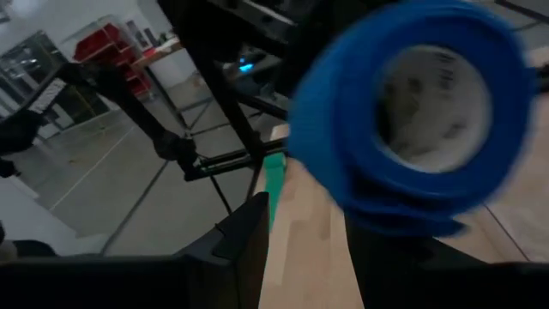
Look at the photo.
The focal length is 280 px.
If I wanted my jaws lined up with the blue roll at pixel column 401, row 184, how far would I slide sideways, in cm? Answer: Approximately 1.5 cm right.
